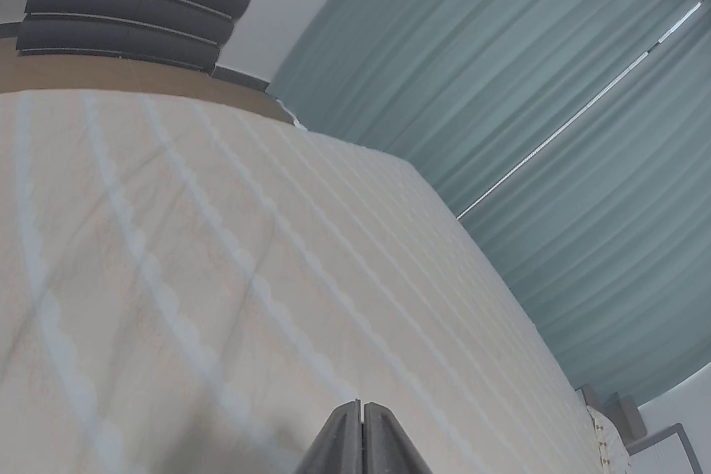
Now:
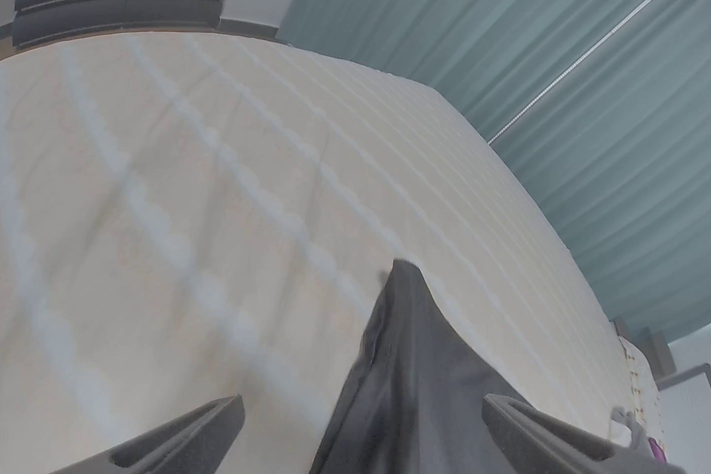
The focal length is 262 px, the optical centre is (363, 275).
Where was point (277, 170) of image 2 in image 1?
[201, 288]
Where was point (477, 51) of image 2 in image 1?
[455, 125]
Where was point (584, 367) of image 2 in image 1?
[545, 458]
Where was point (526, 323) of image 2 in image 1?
[479, 432]
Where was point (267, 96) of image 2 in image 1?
[214, 184]
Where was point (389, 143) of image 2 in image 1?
[345, 237]
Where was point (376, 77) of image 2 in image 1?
[349, 153]
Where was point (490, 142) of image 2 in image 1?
[460, 217]
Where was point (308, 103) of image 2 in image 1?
[259, 193]
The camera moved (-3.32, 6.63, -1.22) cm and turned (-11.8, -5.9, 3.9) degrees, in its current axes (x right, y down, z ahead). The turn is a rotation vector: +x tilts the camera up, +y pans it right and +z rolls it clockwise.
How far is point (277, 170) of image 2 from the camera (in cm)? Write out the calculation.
Same point in image 1: (201, 288)
Lens distortion: too large to triangulate
Depth by eye ≈ 20.1 cm
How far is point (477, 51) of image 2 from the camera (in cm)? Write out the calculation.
Same point in image 1: (455, 125)
Lens distortion: too large to triangulate
Depth by eye ≈ 97.0 cm
